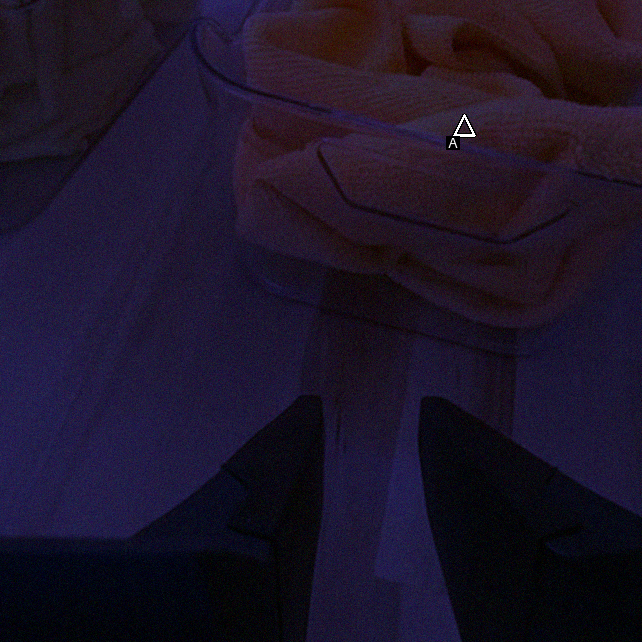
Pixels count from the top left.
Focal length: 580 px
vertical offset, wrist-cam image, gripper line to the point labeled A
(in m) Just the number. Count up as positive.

0.053

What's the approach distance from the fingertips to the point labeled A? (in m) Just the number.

0.061

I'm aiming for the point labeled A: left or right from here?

right

